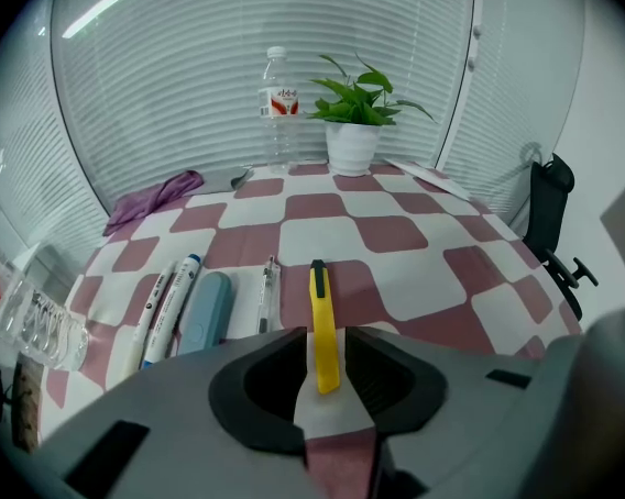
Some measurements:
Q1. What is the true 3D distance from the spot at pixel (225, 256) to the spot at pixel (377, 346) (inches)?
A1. 6.7 inches.

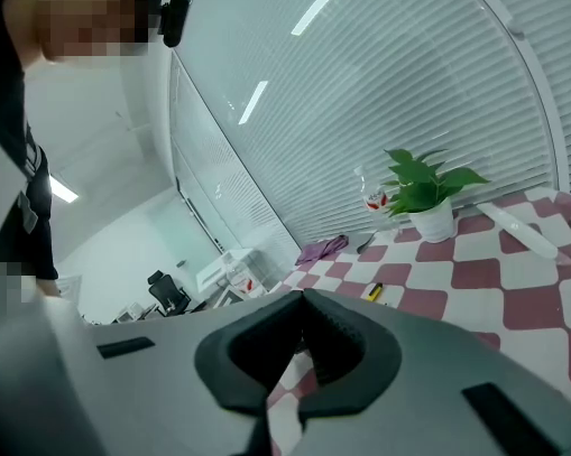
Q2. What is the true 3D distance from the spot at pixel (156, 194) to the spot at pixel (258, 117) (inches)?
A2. 142.9 inches.

